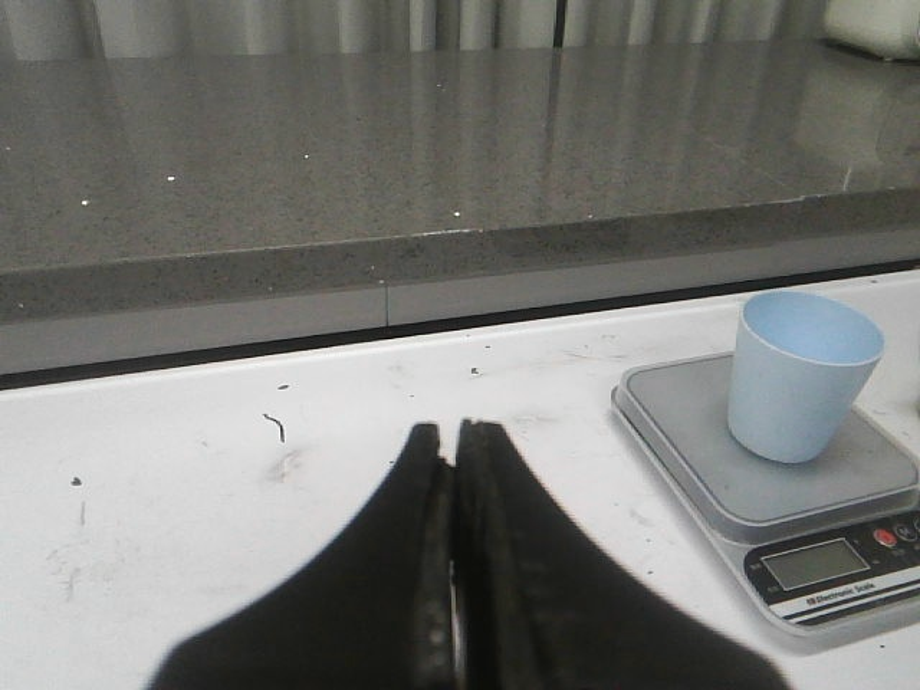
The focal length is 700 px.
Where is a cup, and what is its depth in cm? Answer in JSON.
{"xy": [787, 416], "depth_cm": 39.6}
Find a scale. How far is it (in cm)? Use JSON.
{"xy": [815, 535], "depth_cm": 39.5}
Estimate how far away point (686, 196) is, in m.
0.620
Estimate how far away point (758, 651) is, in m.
0.352
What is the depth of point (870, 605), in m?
0.360
